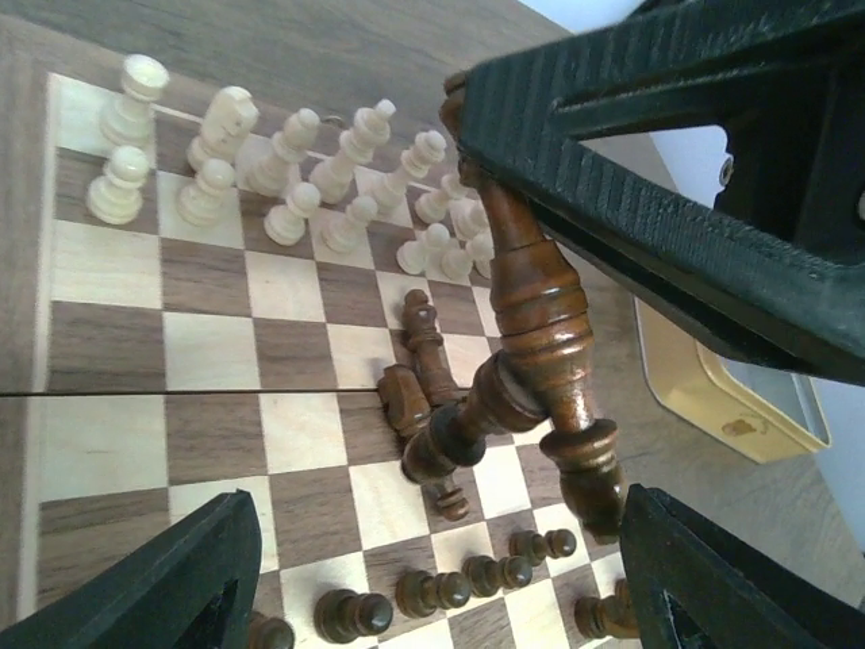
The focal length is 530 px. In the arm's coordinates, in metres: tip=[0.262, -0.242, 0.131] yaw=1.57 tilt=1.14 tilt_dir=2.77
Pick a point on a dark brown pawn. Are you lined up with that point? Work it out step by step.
Dark brown pawn: at (346, 615)
Spot straight below the gripper: (246, 581)
Error right in the image ≈ 0.027 m
Error up in the image ≈ -0.009 m
Image right, in the arm's axes = (cos(yaw), sin(yaw)) = (cos(1.57), sin(1.57)) = (0.001, 1.000)
Image up, in the arm's axes = (-sin(yaw), cos(yaw)) = (-1.000, 0.001)
Move = error right * image right + error up * image up = 0.027 * (0.001, 1.000) + (-0.009) * (-1.000, 0.001) = (0.009, 0.027) m
Target = tip + move = (0.262, -0.242) + (0.009, 0.027) = (0.271, -0.215) m
Length of the move = sqrt(0.009^2 + 0.027^2) = 0.028 m
Lined up (within 0.02 m)? 0.028 >= 0.02, so no
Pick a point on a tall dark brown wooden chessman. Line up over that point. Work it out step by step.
Tall dark brown wooden chessman: at (530, 381)
Spot straight below the gripper: (246, 581)
Error right in the image ≈ 0.006 m
Error up in the image ≈ 0.022 m
Image right, in the arm's axes = (cos(yaw), sin(yaw)) = (cos(1.57), sin(1.57)) = (0.001, 1.000)
Image up, in the arm's axes = (-sin(yaw), cos(yaw)) = (-1.000, 0.001)
Move = error right * image right + error up * image up = 0.006 * (0.001, 1.000) + 0.022 * (-1.000, 0.001) = (-0.022, 0.006) m
Target = tip + move = (0.262, -0.242) + (-0.022, 0.006) = (0.240, -0.236) m
Length of the move = sqrt((-0.022)^2 + 0.006^2) = 0.023 m
Lined up already (within 0.02 m)? 0.023 >= 0.02, so no
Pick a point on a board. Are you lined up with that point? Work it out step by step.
Board: at (245, 406)
Spot straight below the gripper: (246, 581)
Error right in the image ≈ -0.011 m
Error up in the image ≈ 0.053 m
Image right, in the arm's axes = (cos(yaw), sin(yaw)) = (cos(1.57), sin(1.57)) = (0.001, 1.000)
Image up, in the arm's axes = (-sin(yaw), cos(yaw)) = (-1.000, 0.001)
Move = error right * image right + error up * image up = -0.011 * (0.001, 1.000) + 0.053 * (-1.000, 0.001) = (-0.053, -0.011) m
Target = tip + move = (0.262, -0.242) + (-0.053, -0.011) = (0.209, -0.253) m
Length of the move = sqrt((-0.053)^2 + (-0.011)^2) = 0.054 m
Lined up (within 0.02 m)? 0.054 >= 0.02, so no
